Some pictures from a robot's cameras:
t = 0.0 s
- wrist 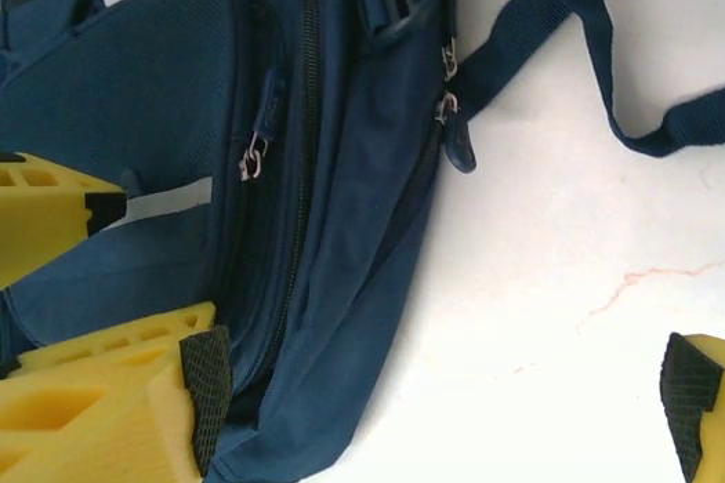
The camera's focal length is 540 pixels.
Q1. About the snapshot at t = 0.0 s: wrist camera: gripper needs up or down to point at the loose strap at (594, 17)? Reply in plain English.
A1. For the jaws to point directly at the loose strap at (594, 17), the camera frame direction is up.

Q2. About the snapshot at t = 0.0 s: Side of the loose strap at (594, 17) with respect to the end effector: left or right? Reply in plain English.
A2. Relative to the gripper, the loose strap at (594, 17) is on the right.

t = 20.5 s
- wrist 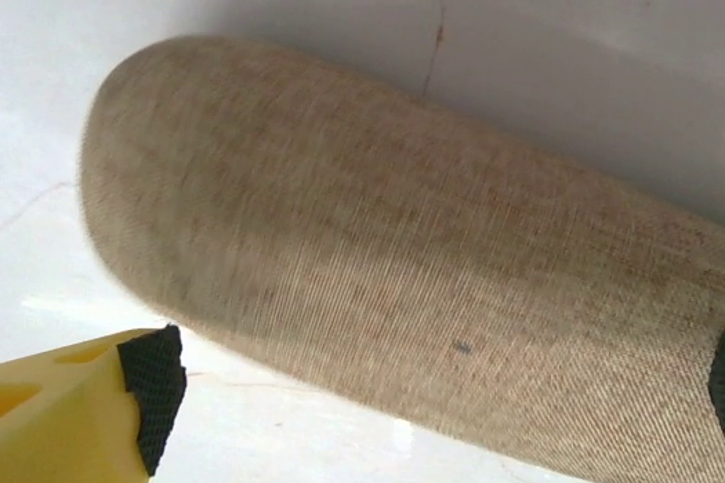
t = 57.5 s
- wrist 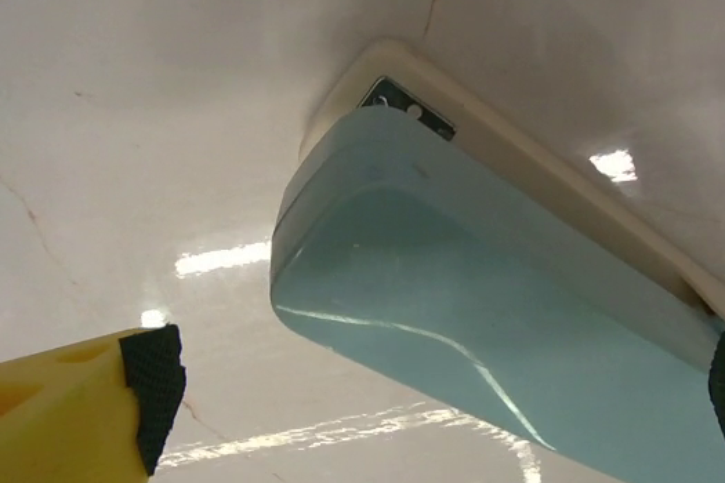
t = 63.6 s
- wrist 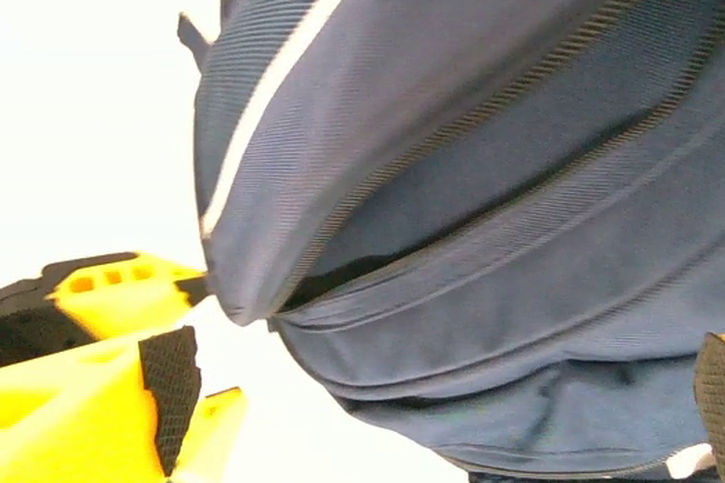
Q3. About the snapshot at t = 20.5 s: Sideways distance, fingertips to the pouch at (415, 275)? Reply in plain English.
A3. The off-center distance of the pouch at (415, 275) from the gripper centerline is 0.006m to the left.

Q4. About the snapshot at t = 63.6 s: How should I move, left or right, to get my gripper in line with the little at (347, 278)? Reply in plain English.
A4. The little at (347, 278) lies to the gripper's left.

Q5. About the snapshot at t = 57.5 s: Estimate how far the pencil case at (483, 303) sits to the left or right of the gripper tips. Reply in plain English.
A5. Measured sideways from the fingers, the position of the pencil case at (483, 303) is 0.006m to the right.

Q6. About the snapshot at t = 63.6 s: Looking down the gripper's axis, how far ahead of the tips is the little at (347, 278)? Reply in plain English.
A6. The axial distance from the jaws to the little at (347, 278) is 0.100m.

